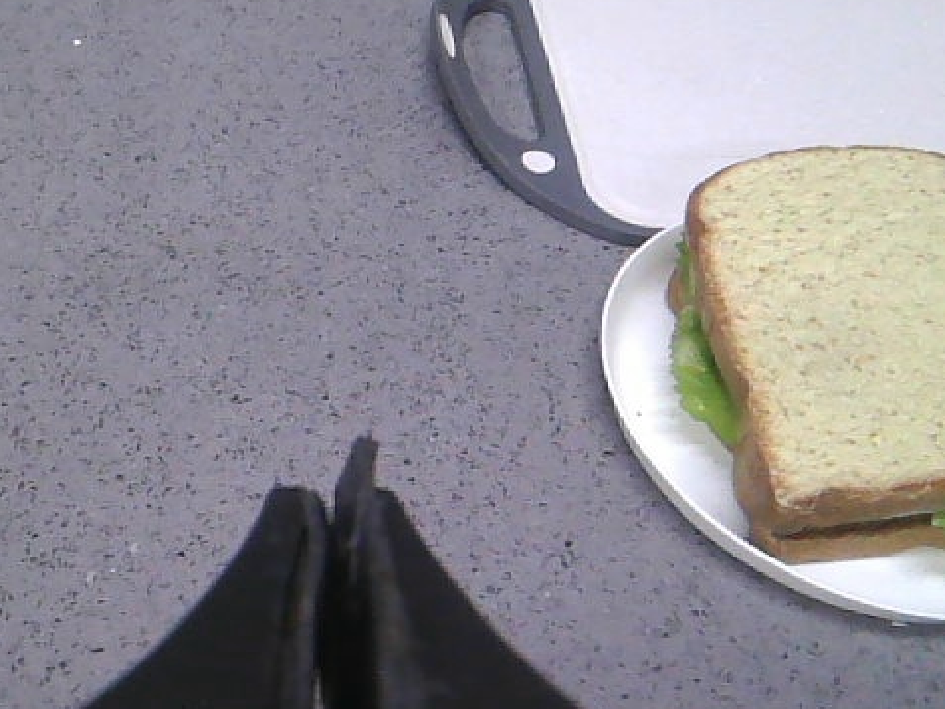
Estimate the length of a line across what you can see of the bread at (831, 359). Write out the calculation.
Actual size ≈ 15.0 cm
Opposite edges: (831, 147), (831, 557)
Size in the image = 557 - 147 = 410 px
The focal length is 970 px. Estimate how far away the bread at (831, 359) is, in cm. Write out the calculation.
Depth = focal length * actual size / size in the image = 970 * 15.0 / 410 = 35.5 cm
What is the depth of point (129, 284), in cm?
39.7
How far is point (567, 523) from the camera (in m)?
0.33
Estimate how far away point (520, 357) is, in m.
0.38
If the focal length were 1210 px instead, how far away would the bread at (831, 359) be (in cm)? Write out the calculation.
Depth = focal length * actual size / size in the image = 1210 * 15.0 / 410 = 44.3 cm
